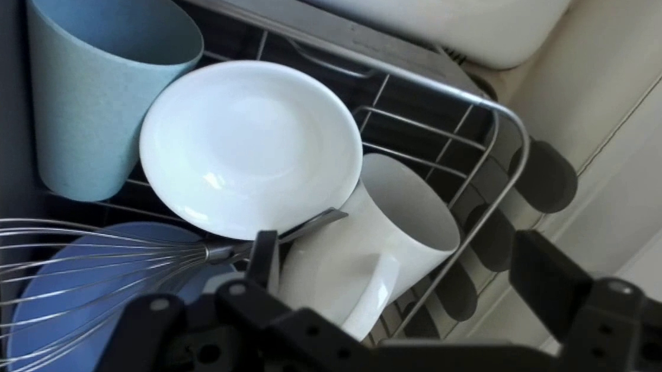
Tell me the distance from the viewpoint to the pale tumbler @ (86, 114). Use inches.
9.2 in, roughly.
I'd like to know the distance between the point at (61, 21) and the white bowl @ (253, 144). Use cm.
Best guess: 12.8 cm.
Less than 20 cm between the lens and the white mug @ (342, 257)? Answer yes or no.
no
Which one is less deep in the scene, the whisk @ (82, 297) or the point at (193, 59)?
The point at (193, 59) sits closer.
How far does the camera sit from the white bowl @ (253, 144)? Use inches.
Roughly 11.4 in.
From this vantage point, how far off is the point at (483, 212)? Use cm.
About 33.9 cm.
